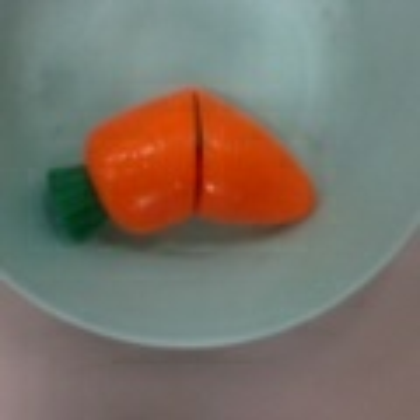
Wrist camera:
Would you say the orange toy carrot at (x=138, y=173) is wider than 7.5 centimeters?

No.

What's the distance from my viewpoint to the orange toy carrot at (x=138, y=173)? Roughly is fine.

Roughly 14 centimeters.

Report the depth value at the pale teal bowl. Roughly is fine.

Roughly 16 centimeters.

Please give distance of the pale teal bowl at (x=337, y=82) from the orange toy carrot at (x=138, y=173). Roughly is fine.

Roughly 7 centimeters.

